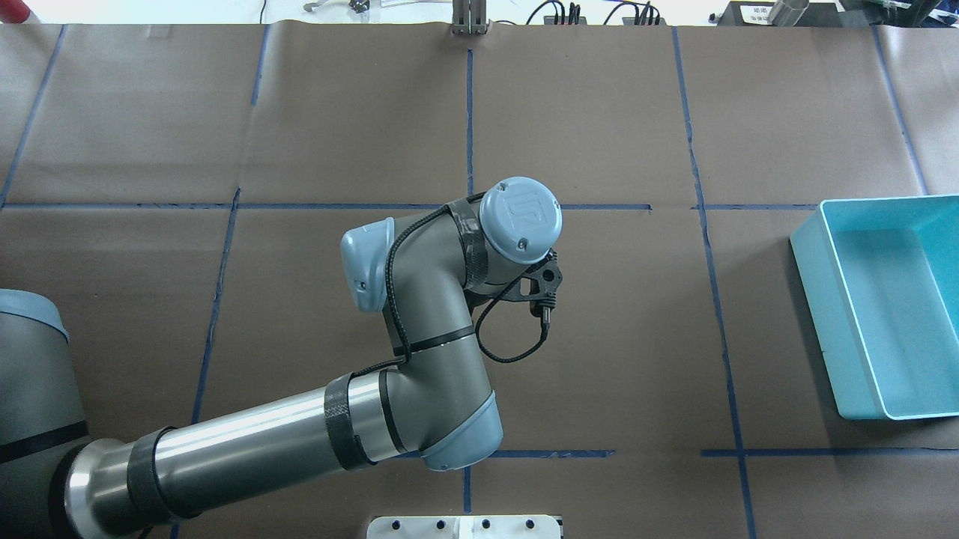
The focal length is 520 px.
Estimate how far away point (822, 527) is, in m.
0.730
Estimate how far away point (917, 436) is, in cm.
77.0
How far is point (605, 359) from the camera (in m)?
0.805
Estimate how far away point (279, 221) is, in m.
0.890
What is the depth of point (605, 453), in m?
0.760
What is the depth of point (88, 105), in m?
0.968
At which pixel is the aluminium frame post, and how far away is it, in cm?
(468, 16), 99.1 cm
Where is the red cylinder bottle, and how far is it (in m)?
(11, 11), 1.141 m
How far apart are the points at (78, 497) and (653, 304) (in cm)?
74.0
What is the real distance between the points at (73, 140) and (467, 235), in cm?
88.3
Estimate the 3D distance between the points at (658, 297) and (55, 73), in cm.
117.2
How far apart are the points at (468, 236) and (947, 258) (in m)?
0.847
